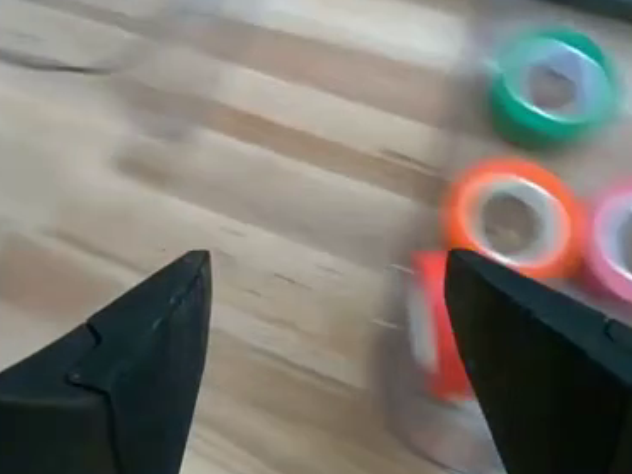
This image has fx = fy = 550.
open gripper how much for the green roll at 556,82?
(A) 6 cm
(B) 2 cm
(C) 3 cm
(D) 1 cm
(A) 6 cm
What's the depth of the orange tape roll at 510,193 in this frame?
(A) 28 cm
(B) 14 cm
(A) 28 cm
